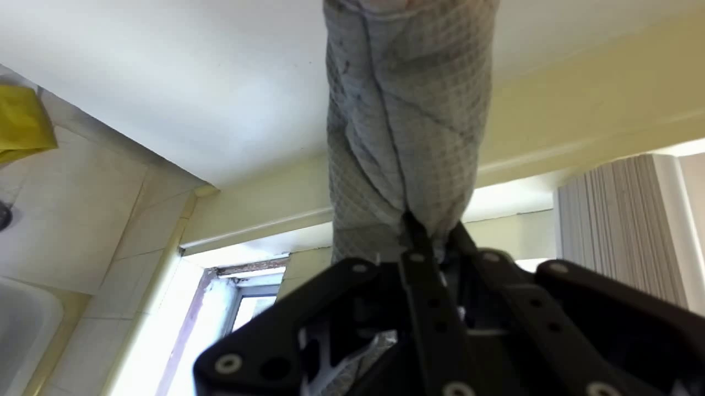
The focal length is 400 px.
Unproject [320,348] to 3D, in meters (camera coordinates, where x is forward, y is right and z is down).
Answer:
(0.102, -0.009, 0.038)

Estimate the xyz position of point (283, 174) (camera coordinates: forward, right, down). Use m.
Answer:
(0.496, -0.088, -0.030)

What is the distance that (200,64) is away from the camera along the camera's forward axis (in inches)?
14.96

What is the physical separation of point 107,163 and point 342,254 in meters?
0.81

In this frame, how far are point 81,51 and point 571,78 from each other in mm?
439

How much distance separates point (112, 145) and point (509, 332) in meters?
0.91

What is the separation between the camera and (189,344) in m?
0.63

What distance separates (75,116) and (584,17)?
865 mm

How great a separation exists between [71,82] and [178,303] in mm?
341

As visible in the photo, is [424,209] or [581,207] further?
[581,207]

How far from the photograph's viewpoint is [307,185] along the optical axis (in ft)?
1.47

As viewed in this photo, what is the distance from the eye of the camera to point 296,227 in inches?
17.00

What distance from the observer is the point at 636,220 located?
0.20 m

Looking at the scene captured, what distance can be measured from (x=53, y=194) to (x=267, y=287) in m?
0.44

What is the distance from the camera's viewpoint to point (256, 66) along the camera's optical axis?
36.6cm

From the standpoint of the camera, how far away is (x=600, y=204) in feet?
0.74

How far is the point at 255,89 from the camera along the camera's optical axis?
0.40 m

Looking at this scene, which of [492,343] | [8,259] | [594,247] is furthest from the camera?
[8,259]

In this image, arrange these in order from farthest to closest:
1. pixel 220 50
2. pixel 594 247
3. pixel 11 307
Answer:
pixel 11 307
pixel 220 50
pixel 594 247

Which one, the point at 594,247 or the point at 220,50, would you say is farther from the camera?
the point at 220,50

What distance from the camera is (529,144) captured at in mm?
281

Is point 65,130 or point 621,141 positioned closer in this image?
point 621,141

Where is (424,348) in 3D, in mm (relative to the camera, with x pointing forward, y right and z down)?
(79, 14, 29)
